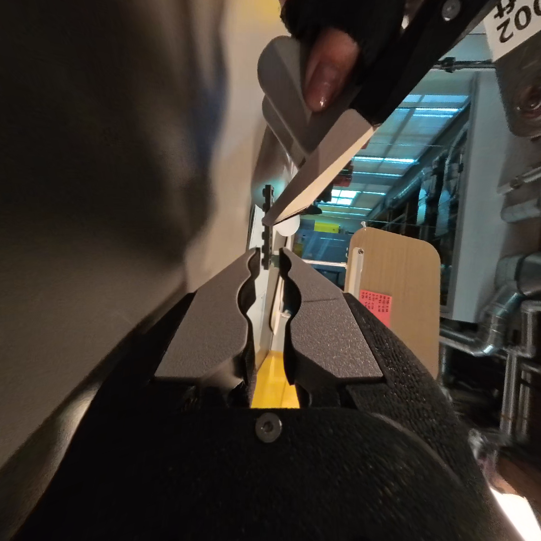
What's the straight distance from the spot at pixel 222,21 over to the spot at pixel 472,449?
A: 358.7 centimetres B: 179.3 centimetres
A
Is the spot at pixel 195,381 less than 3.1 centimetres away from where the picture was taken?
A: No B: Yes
A
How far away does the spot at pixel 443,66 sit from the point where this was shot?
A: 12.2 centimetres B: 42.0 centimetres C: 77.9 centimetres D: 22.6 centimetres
C
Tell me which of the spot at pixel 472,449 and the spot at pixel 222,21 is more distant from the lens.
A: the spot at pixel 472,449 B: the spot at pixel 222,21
A
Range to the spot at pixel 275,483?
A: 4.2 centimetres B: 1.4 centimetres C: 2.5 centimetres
A
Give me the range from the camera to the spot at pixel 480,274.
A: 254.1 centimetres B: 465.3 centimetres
A
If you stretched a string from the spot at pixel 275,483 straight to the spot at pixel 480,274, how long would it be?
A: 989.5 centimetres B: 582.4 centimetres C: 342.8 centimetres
C
